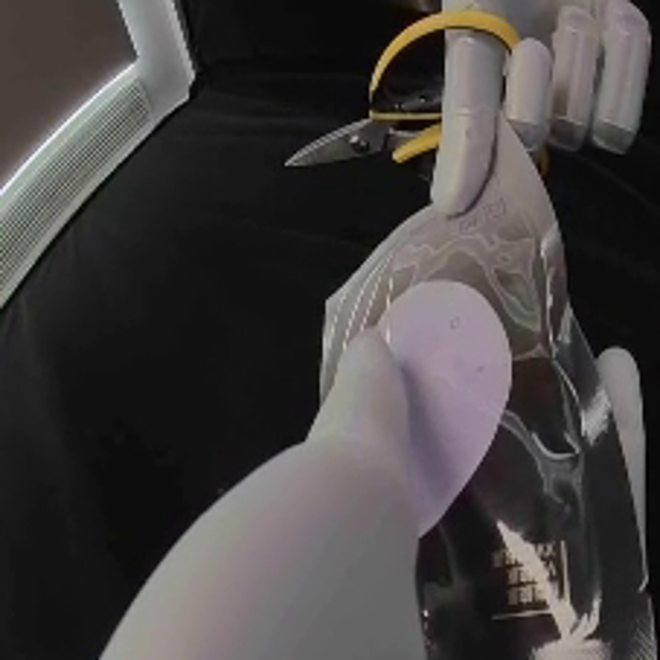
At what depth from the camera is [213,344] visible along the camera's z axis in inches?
30.79

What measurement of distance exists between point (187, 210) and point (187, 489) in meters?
0.674

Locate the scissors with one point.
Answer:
(399, 111)

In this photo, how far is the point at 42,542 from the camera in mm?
603

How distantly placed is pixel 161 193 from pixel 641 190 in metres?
1.304

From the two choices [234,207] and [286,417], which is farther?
[234,207]

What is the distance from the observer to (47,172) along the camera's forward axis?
1120 millimetres

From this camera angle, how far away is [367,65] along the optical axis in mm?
1212

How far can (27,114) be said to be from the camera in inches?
39.83

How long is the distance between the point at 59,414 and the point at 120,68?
1050mm

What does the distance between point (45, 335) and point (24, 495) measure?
39.0 centimetres

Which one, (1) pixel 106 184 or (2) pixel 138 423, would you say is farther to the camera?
(1) pixel 106 184

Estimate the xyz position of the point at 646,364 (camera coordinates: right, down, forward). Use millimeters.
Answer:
(612, 14, 628)

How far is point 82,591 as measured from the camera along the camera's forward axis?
541 millimetres

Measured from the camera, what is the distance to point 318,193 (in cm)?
99.2

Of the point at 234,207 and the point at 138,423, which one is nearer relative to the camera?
the point at 138,423

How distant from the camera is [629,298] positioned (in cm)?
70.7

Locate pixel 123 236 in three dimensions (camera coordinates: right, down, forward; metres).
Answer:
(-0.591, -0.244, 1.071)
